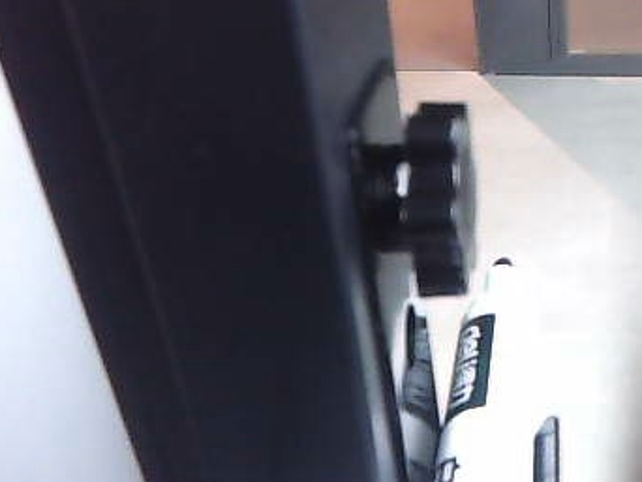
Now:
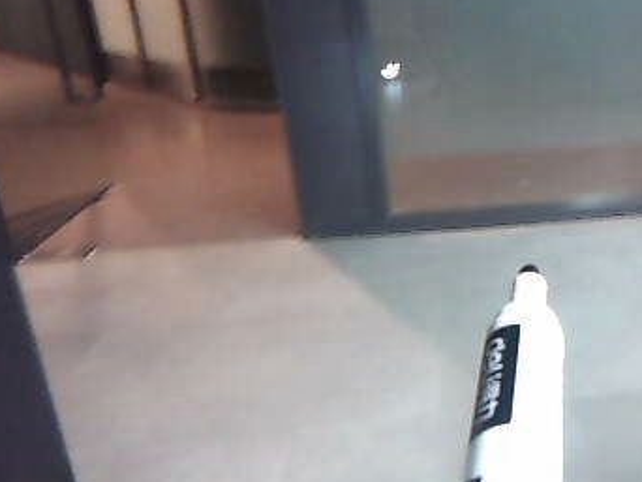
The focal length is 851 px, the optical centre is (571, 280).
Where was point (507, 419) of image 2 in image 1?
moved
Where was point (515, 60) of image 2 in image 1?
out of view
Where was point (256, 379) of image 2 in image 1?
hidden
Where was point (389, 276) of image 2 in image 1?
[563, 119]
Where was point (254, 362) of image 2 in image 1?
hidden
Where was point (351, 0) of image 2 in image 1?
out of view
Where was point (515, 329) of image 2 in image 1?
moved
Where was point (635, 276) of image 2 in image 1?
out of view
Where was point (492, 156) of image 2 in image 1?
out of view
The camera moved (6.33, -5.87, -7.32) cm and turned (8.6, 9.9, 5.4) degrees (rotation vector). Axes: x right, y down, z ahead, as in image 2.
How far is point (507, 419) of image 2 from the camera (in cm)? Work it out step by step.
Match in image 1: it moved, so can't triangulate
Depth by eye ≈ 13.0 cm
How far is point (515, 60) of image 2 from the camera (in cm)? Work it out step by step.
Match in image 1: out of view, so can't triangulate
Depth by eye ≈ 269.7 cm
